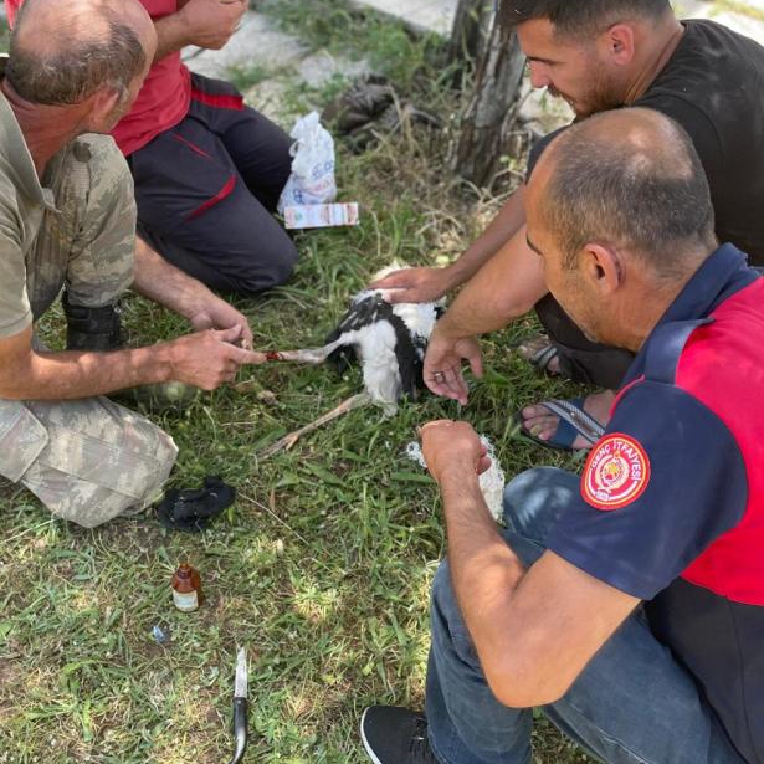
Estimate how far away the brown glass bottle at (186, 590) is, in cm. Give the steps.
Edges: (186, 562), (186, 612)
Real size ≈ 13.7 cm
Size in the image = 612 - 562 = 50 px
Focal length ≈ 900 px
Depth = focal length * real size / size in the image = 900 * 13.7 / 50 = 246.6 cm
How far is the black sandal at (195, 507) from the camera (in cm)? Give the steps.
Edges: (159, 519), (236, 493)
Real size ≈ 24.7 cm
Size in the image = sqrt((236 - 159)^2 + (519 - 493)^2) = 81 px
Depth = focal length * real size / size in the image = 900 * 24.7 / 81 = 274.4 cm
